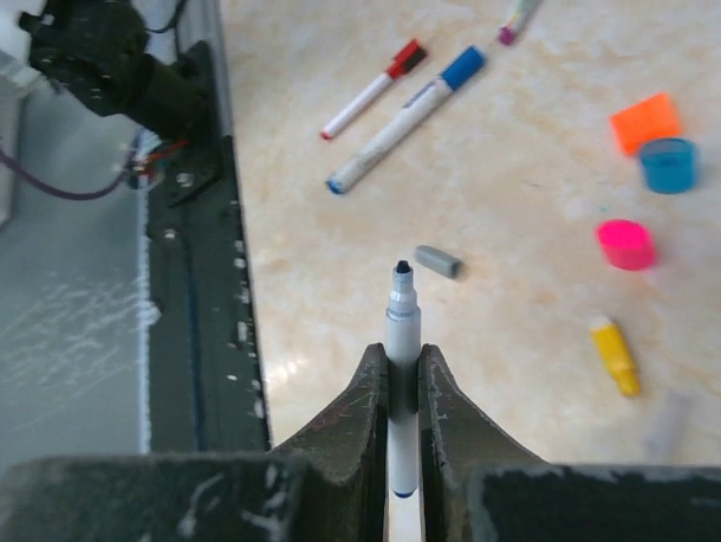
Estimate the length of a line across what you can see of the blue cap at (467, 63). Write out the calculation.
Actual size ≈ 3.0 cm
Edge pixels: (447, 84), (479, 52)
Size in the image = √((479 − 447)² + (84 − 52)²) = 45 px
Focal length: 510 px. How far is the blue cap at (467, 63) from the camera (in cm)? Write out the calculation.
Distance from the camera = focal length × actual size / size in the image = 510 × 3.0 / 45 = 34.0 cm
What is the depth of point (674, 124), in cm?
26.6
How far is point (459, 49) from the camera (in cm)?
37.5
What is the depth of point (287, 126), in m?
0.448
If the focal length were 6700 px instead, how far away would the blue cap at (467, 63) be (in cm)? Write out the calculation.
Distance from the camera = focal length × actual size / size in the image = 6700 × 3.0 / 45 = 446.7 cm
